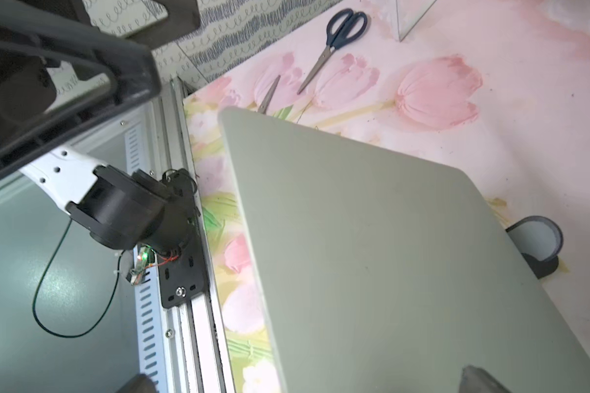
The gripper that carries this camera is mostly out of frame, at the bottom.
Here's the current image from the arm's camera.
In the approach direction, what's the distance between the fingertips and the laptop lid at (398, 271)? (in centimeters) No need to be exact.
5 cm

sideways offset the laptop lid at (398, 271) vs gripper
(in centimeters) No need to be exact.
4 cm right

